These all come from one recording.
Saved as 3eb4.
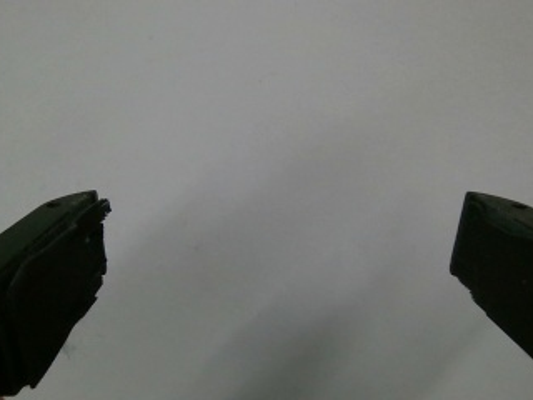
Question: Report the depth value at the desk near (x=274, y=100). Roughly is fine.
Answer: Approximately 8 in

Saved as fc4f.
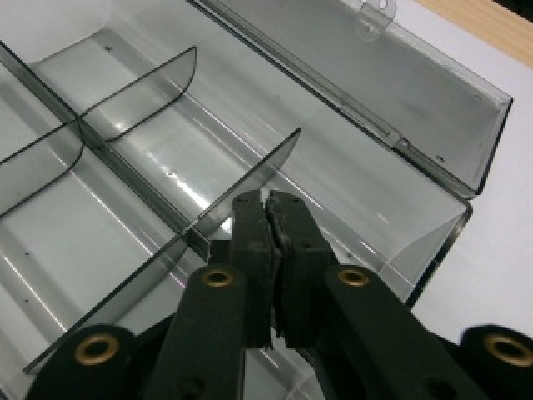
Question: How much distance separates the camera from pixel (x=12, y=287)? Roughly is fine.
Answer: Approximately 5 in

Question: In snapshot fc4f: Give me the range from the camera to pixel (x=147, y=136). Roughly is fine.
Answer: Approximately 6 in

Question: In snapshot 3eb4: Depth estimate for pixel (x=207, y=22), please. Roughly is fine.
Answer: Approximately 9 in

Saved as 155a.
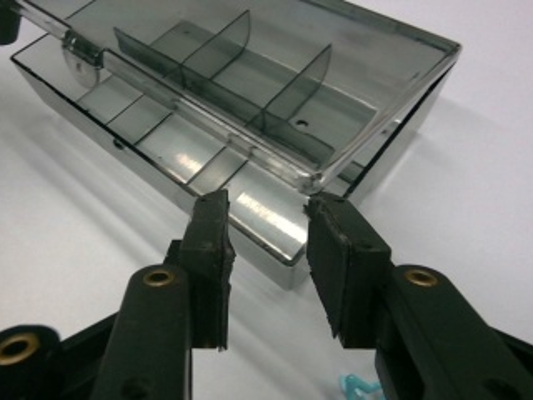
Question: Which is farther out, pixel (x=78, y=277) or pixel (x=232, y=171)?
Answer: Pixel (x=232, y=171)

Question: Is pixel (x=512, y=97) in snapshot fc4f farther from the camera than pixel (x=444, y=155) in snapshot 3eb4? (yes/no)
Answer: Yes

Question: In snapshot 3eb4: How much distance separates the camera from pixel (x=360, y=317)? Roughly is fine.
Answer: Approximately 6 in

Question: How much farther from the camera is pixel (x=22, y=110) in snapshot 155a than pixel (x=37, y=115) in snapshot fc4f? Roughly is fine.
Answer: 3 in

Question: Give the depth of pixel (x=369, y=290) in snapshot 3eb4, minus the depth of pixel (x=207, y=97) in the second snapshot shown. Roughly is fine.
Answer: -1 in

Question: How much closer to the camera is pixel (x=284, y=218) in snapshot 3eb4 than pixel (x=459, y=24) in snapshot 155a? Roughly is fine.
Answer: 3 in

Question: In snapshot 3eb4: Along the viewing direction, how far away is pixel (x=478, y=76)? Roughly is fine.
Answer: Approximately 7 in

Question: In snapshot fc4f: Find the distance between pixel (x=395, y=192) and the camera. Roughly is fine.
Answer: Approximately 7 in

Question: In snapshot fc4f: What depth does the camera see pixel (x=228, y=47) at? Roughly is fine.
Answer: Approximately 8 in

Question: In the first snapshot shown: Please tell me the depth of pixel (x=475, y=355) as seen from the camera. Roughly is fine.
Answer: Approximately 5 in

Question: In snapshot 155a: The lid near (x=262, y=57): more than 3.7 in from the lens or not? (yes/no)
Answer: Yes

